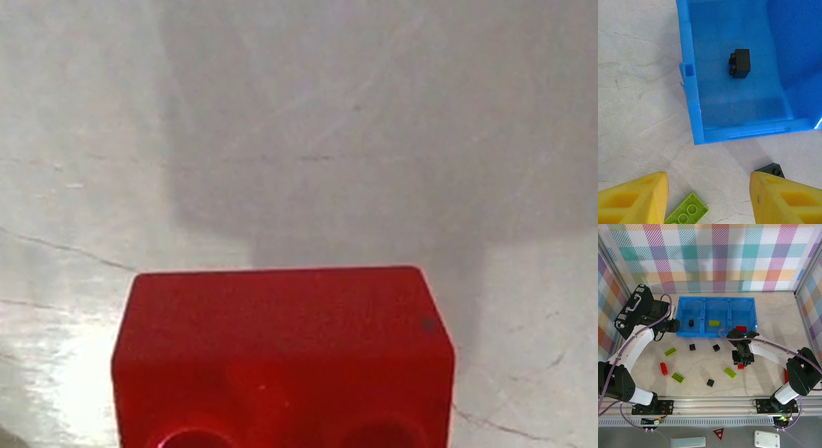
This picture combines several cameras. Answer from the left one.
Is the spot at column 149, row 81 nearer to the point the photo was taken from than the spot at column 389, row 366? (Y/N)
N

camera to the spot at column 225, row 211 distance pls
I need it in centimetres. Tell me briefly.
About 12.8 cm.

Can you tell me which is farther away, the spot at column 99, row 307 or the spot at column 118, row 395? Tell me briefly.
The more distant is the spot at column 99, row 307.

For this image, determine the depth of the spot at column 570, row 130. I need it in centimetres. Tell me briefly.
Its depth is about 12.5 cm.

